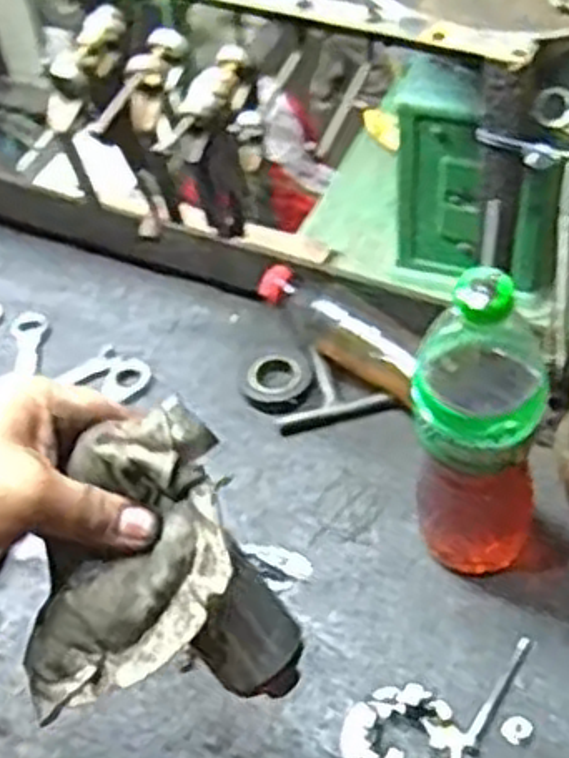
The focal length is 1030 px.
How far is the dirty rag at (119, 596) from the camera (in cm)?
47.2
